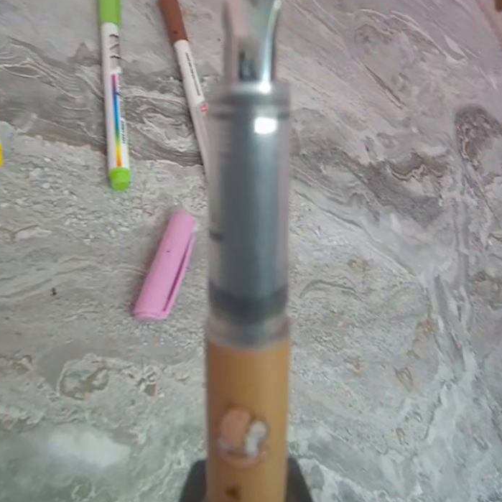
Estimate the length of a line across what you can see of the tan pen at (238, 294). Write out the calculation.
Physical span ≈ 1.0 cm
Edge pixels: (209, 294), (286, 295)
Apparent span = √((286 − 209)² + (295 − 294)²) = 77 px
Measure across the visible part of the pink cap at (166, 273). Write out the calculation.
Physical span ≈ 5.7 cm
Edge pixels: (148, 320), (190, 214)
Apparent span = √((190 − 148)² + (320 − 214)²) = 114 px
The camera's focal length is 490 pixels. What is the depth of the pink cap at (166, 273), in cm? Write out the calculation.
Distance = focal length × physical span ÷ apparent span = 490 × 5.7 ÷ 114 = 24.5 cm
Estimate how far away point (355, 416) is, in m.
0.276
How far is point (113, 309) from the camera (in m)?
0.227
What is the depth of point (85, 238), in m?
0.234
